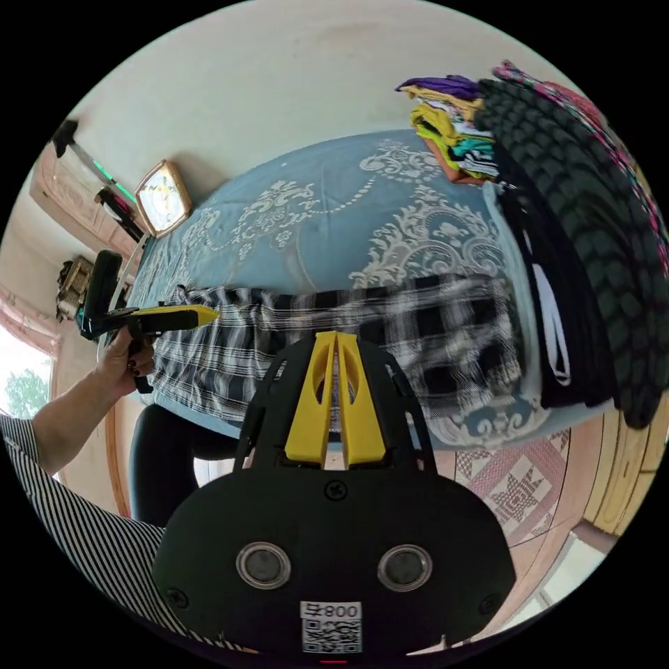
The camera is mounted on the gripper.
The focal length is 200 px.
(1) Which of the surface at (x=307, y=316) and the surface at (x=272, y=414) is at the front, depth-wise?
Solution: surface at (x=272, y=414)
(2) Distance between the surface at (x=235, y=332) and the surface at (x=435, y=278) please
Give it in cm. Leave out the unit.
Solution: 29.3
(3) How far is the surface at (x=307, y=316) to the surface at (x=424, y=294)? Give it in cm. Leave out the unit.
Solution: 14.6
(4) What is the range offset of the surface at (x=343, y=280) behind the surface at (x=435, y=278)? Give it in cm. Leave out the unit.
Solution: 4.8
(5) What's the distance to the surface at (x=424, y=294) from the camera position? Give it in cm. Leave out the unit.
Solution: 20.5
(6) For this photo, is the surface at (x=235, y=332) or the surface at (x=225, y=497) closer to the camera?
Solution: surface at (x=225, y=497)
